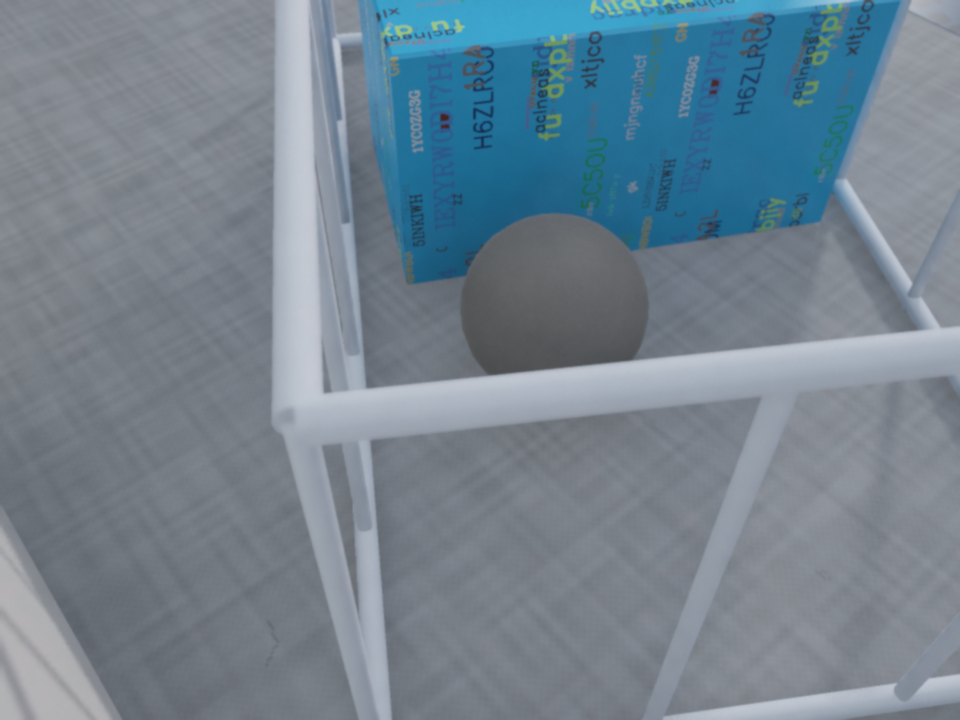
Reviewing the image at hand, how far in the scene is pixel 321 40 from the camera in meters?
0.214

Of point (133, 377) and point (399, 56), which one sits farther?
point (133, 377)

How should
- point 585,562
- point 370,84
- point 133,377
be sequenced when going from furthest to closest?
1. point 370,84
2. point 133,377
3. point 585,562

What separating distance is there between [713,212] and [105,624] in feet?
0.587

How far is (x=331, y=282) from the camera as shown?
13.9 cm

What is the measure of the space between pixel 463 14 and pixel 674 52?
1.91 inches

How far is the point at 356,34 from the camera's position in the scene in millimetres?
320

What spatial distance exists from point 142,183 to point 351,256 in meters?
0.076

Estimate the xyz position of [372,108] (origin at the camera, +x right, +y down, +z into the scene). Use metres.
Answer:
(-0.031, -0.072, 0.265)

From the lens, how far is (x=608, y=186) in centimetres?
23.6

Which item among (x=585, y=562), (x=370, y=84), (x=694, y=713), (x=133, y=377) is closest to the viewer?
(x=694, y=713)

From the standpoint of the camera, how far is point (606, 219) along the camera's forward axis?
245 mm

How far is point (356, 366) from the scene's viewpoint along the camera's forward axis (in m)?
0.222

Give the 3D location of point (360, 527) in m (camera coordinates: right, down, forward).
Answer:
(-0.025, 0.034, 0.191)

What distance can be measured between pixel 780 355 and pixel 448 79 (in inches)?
5.28

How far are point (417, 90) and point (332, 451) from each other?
0.083 m

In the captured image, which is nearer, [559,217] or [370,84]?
[559,217]

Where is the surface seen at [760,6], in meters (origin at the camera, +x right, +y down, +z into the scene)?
(0.063, -0.080, 0.210)

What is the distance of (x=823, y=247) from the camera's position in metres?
0.258

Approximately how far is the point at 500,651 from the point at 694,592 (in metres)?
0.066

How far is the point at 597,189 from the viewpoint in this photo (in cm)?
23.6

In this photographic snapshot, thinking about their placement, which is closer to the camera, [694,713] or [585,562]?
[694,713]

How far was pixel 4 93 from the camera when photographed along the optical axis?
30.6cm
